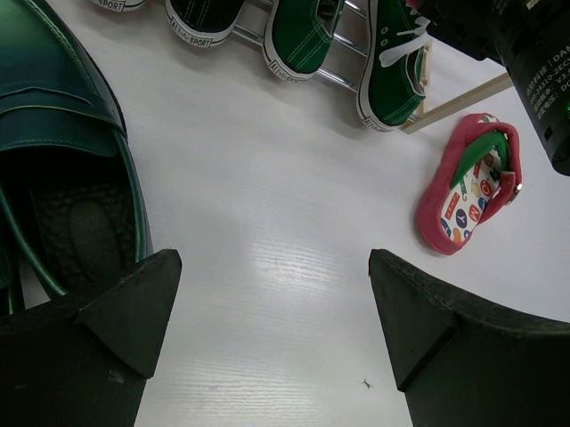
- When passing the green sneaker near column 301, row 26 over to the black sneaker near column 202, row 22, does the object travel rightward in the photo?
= no
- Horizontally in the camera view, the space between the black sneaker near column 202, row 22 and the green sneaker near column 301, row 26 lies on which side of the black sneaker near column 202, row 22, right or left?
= right
